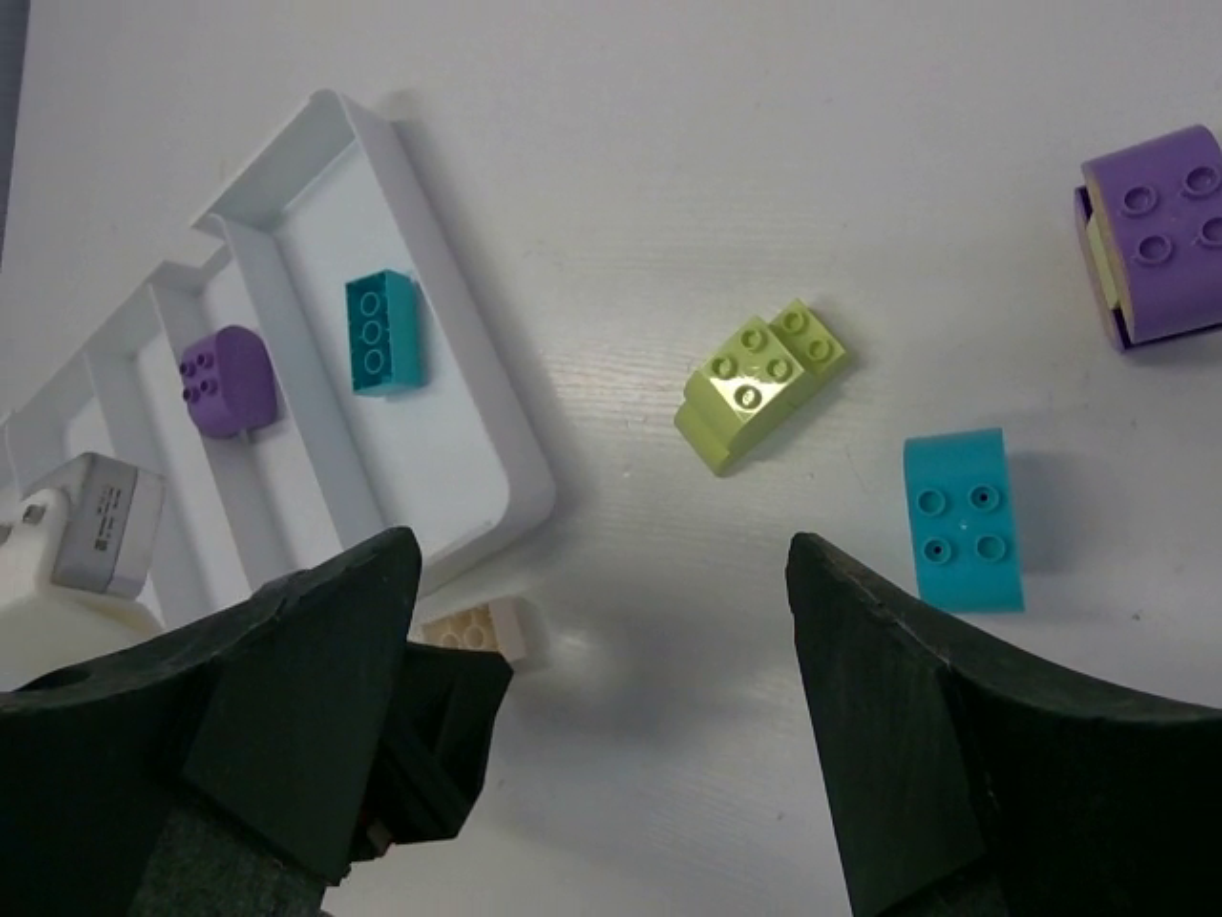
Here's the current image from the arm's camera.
Question: If the teal brick at <382, 333> and the lime brick at <764, 383> traded places, would the lime brick at <764, 383> then be on the right or left of the teal brick at <382, 333> in the photo?
Answer: left

Question: Suppose scene points in front of the lens get negative z values. Which object's z is the minimum of the two, the lime brick at <764, 383> or the purple brick at <226, 377>?
Answer: the purple brick

Question: If the image were flipped top-to-bottom, would the lime brick at <764, 383> lie to the left or right of the teal brick at <382, 333>?
Answer: right

